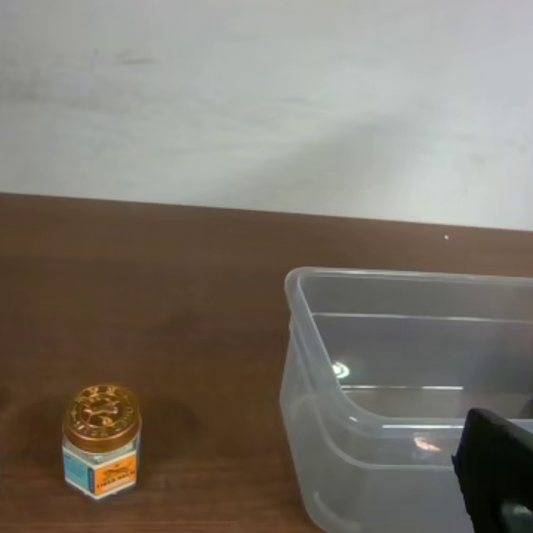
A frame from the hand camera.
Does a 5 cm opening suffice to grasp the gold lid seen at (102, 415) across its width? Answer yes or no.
yes
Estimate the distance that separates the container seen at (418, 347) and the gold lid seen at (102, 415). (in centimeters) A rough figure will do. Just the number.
23
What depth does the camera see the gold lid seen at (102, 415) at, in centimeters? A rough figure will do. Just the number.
25
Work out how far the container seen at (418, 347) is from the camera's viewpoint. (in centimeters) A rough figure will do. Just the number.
35
